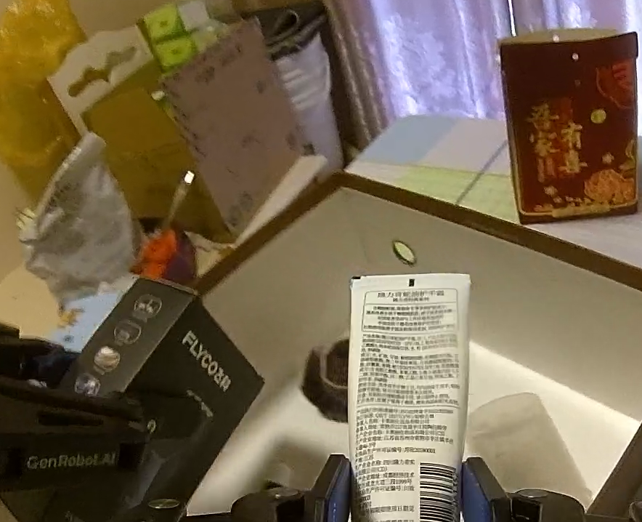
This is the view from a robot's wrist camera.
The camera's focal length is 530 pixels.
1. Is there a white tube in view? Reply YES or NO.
YES.
